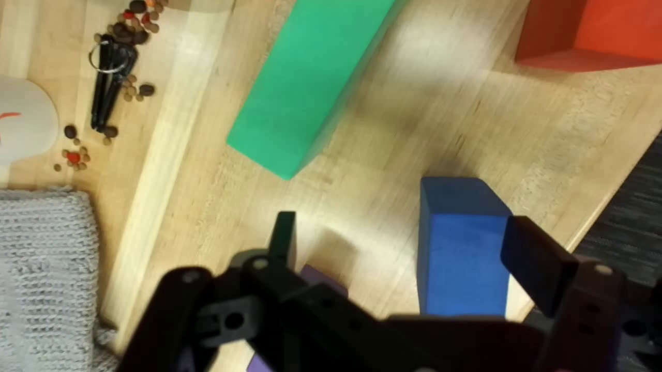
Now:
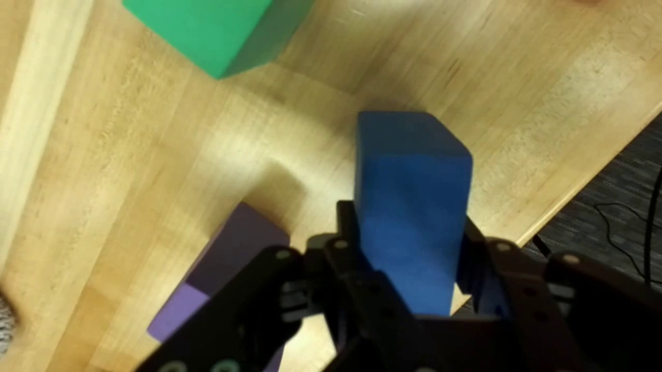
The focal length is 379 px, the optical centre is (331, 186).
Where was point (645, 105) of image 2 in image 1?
[627, 150]
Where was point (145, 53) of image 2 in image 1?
[227, 160]
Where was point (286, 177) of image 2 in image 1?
[339, 240]
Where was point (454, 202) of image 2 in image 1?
moved
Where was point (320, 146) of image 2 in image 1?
[363, 213]
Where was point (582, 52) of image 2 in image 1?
[561, 117]
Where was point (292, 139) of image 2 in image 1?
[341, 209]
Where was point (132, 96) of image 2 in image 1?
[219, 192]
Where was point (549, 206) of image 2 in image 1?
[566, 242]
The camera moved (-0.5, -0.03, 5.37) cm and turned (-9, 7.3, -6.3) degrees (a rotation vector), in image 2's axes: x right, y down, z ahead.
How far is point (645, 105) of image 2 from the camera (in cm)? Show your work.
Match in image 1: (627, 150)
Lens distortion: small
With the camera's turn undone = (627, 150) rotated by (9, -7.3, 6.3) degrees = (566, 123)
Shift in x = 566 - 645 = -79 px
Pixels from centre = 566 - 331 = 235 px
Depth = (focal length · move right - pixels from centre · move ahead) / shift = (379 · (-0.5) - 235 · 5.37) / (-79) = (-189.5 - 1261.95) / (-79) = -1451.45 / (-79) = 18.4 cm
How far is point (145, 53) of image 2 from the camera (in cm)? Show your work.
Match in image 1: (227, 160)
Lens distortion: small
With the camera's turn undone = (227, 160) rotated by (9, -7.3, 6.3) degrees = (177, 81)
Shift in x = 177 - 145 = 32 px
Pixels from centre = 177 - 331 = -154 px
Depth = (focal length · move right - pixels from centre · move ahead) / shift = (379 · (-0.5) - (-154) · 5.37) / 32 = (-189.5 - (-826.98)) / 32 = 637.48 / 32 = 19.9 cm
